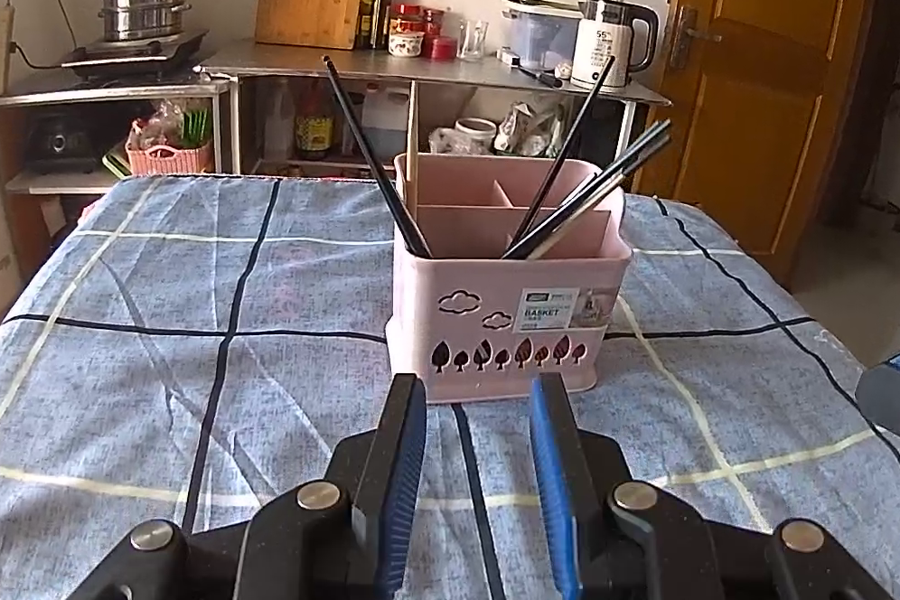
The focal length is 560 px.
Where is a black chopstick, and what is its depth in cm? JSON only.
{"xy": [406, 222], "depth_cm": 30.9}
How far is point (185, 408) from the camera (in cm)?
31.1
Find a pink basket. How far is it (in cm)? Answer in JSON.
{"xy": [476, 324], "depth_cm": 34.5}
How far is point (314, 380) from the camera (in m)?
0.36
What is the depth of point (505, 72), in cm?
144.6
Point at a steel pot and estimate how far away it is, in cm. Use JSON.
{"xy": [145, 3], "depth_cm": 113.3}
